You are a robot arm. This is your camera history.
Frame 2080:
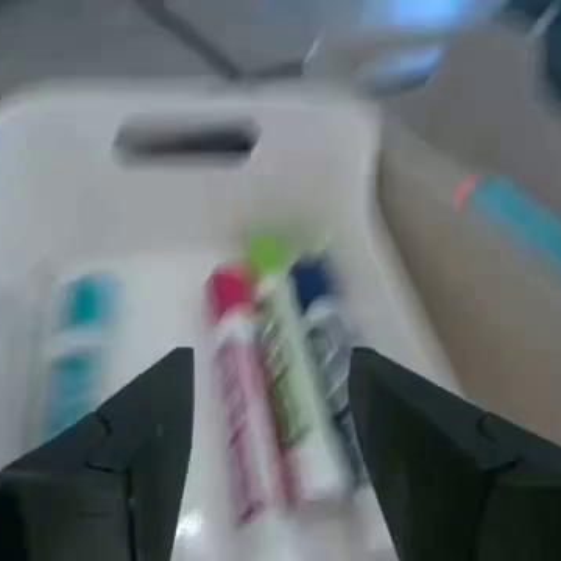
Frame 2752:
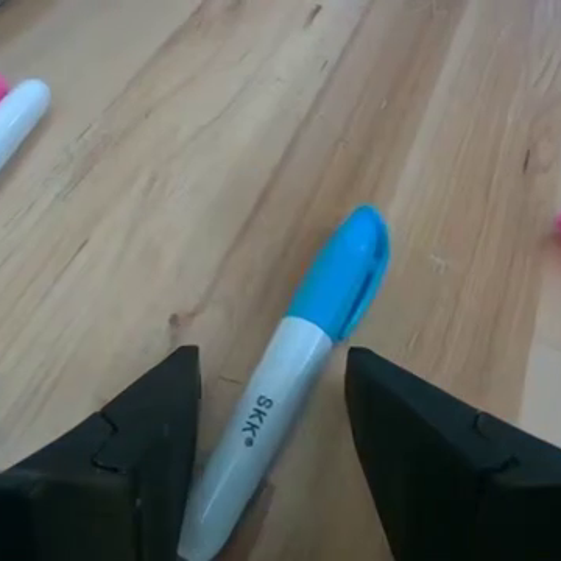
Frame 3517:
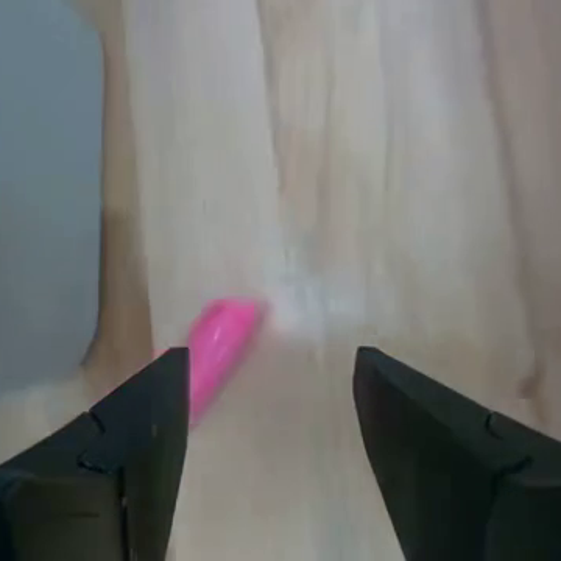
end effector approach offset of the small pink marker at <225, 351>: 0.03 meters.
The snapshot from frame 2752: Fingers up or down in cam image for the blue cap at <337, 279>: Up.
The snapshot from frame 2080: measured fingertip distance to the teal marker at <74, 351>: 0.12 meters.
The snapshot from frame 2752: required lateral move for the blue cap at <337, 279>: Right.
